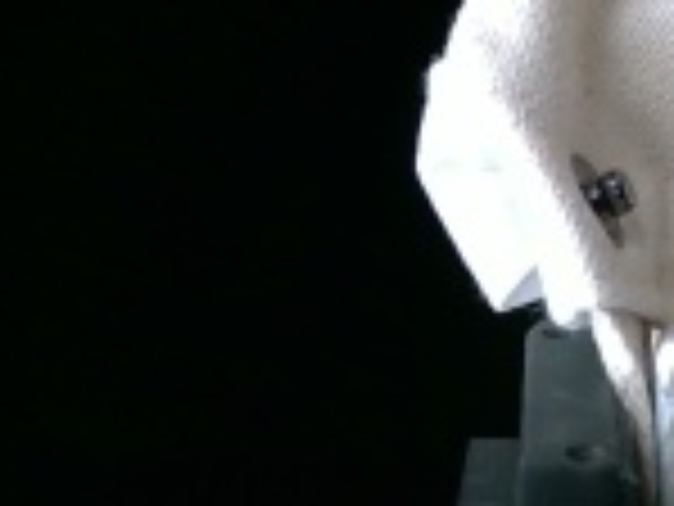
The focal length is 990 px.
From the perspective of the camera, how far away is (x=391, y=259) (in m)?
1.307

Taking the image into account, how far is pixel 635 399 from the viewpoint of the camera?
8.8cm

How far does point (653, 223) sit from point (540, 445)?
2.74 inches

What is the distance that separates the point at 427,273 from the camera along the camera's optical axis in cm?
132.4

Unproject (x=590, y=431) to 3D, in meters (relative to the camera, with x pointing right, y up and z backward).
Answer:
(0.022, -0.015, -0.081)

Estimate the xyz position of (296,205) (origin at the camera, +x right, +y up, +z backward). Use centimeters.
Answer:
(-4.3, 5.7, -126.4)

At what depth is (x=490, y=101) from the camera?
11.5 cm

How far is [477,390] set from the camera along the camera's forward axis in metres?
1.335

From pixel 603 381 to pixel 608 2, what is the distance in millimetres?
67

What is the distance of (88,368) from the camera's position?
1.169m

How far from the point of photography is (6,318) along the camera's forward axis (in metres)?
1.135

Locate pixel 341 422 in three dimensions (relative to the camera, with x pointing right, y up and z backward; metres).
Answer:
(0.010, -0.216, -1.274)

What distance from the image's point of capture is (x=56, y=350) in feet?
3.786

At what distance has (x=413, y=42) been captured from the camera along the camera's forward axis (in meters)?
1.334
